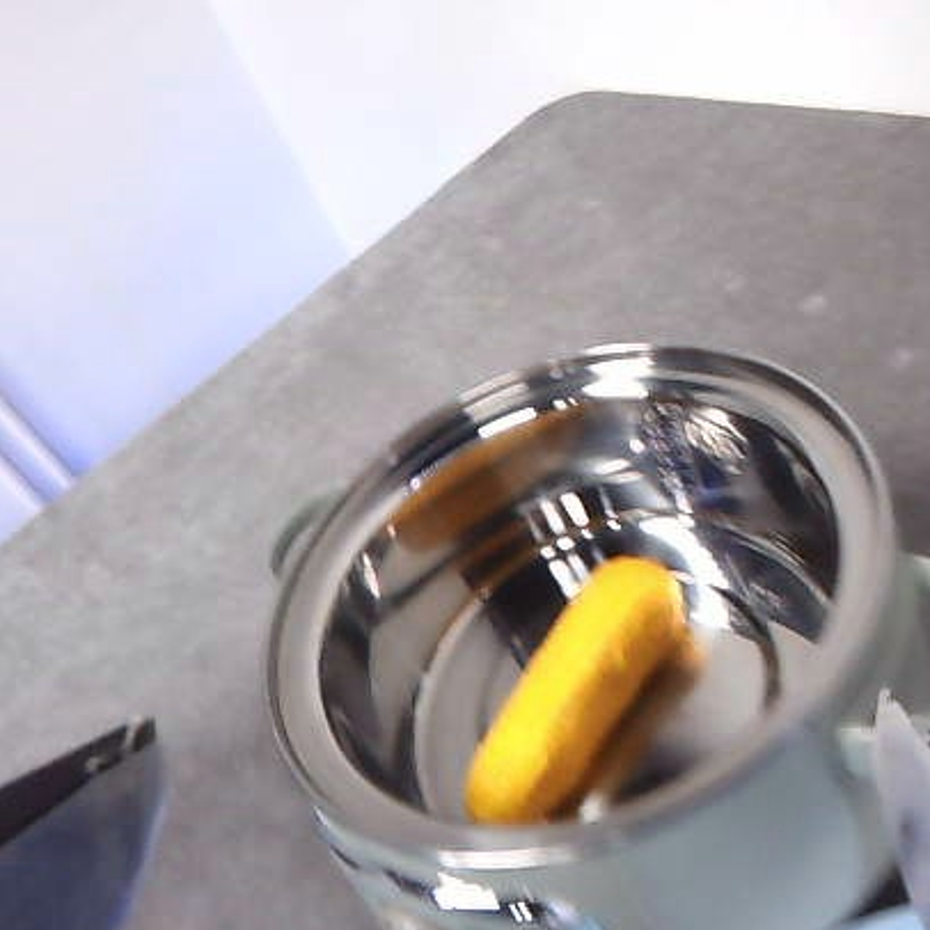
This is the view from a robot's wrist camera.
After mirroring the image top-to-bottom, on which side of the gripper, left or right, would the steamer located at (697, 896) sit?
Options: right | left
right
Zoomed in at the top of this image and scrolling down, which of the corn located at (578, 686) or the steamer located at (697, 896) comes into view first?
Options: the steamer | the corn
the corn
